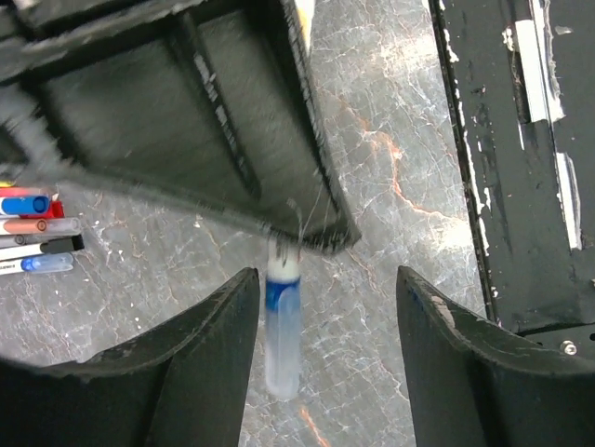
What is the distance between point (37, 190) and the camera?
35.6cm

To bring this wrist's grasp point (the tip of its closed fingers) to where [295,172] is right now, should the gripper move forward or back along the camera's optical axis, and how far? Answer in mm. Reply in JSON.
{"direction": "back", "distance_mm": 34}

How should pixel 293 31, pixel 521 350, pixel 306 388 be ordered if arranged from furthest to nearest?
pixel 306 388, pixel 293 31, pixel 521 350

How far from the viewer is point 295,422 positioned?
35.0 centimetres

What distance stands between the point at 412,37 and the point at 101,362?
28.7cm

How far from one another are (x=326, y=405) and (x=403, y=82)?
0.883 feet

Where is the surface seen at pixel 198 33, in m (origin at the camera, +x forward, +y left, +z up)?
(0.094, 0.022, 0.043)

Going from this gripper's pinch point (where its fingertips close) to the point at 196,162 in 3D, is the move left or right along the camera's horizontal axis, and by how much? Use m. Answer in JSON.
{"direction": "left", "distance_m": 0.036}

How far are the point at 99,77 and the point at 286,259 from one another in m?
0.07

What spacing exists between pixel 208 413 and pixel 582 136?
0.30m

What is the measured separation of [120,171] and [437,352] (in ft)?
0.27

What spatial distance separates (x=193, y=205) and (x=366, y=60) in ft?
0.76

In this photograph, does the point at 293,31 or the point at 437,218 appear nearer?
the point at 293,31

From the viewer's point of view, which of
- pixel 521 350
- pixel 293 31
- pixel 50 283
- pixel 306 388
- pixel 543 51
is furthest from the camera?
pixel 50 283

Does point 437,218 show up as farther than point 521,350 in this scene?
Yes

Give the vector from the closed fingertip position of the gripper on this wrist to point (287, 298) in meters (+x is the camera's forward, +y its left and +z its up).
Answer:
(-0.018, 0.014, -0.005)

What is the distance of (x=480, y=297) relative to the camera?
301 millimetres

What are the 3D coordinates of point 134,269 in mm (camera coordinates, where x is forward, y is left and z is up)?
(355, 138, -39)

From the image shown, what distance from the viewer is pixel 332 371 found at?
335mm

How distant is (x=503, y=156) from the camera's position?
282 millimetres

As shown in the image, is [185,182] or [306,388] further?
[306,388]

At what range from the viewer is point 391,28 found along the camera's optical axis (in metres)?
0.28

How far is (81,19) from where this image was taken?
0.08m

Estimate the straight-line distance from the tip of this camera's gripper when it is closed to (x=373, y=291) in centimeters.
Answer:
17.9

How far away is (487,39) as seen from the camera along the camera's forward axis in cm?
27.2

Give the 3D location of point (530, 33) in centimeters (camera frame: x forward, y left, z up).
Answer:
(26.4, -16.2, 13.2)

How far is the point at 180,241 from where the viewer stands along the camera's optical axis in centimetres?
34.2
